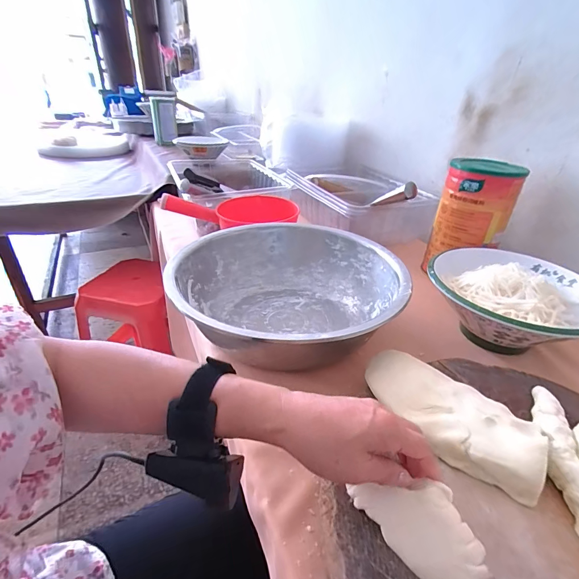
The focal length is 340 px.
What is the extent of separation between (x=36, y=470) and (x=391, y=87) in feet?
3.538

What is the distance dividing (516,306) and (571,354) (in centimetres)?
17.2

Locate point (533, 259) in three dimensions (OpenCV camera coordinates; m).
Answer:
(0.408, -0.051, 0.575)

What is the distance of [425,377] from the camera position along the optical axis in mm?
371

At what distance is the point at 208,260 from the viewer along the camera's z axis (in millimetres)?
591

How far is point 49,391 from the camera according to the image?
0.234m

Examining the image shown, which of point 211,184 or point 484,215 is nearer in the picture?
point 484,215

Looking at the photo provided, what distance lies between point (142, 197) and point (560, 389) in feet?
3.728

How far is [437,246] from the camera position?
0.677 meters

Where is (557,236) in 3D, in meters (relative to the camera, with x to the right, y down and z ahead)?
(0.499, -0.098, 0.642)

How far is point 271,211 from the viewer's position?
816mm

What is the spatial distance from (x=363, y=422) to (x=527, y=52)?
0.754m

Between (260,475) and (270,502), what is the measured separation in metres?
0.029

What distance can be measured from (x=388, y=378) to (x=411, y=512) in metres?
0.141

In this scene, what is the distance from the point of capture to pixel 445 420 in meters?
0.323

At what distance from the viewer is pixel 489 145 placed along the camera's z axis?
0.724 metres

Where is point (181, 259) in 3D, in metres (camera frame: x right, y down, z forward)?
(-0.163, -0.046, 0.519)

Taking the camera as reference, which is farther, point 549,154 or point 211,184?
point 211,184

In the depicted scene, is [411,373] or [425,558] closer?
[425,558]

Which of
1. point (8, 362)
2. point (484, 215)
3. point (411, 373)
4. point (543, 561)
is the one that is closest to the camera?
point (8, 362)

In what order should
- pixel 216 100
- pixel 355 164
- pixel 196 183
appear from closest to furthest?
pixel 196 183
pixel 355 164
pixel 216 100

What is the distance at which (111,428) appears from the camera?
26.9cm

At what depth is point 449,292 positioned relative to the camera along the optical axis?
47.4cm
